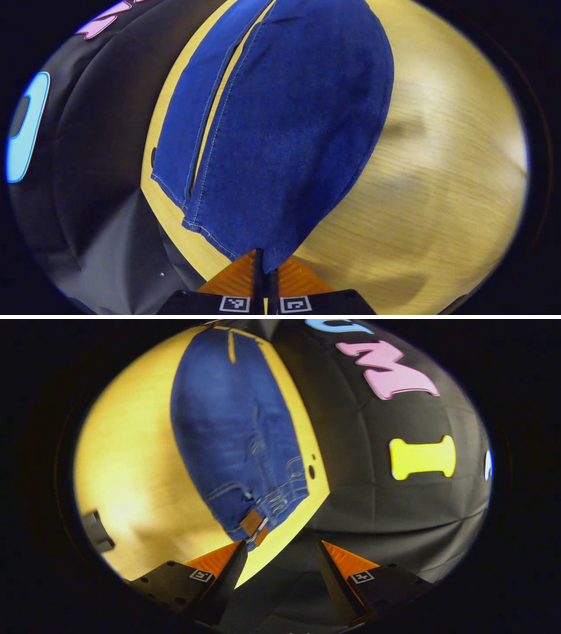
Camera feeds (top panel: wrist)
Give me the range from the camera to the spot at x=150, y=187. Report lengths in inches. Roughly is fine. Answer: 13 inches from the camera.
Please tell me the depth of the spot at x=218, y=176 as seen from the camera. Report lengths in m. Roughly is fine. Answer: 0.17 metres, roughly.
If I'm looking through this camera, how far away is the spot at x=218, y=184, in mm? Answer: Its depth is about 164 millimetres.
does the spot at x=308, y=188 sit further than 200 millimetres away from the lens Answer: Nope.
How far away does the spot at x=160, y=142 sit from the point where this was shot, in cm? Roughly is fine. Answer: Roughly 29 centimetres from the viewpoint.
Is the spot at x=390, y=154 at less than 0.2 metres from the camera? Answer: Yep.
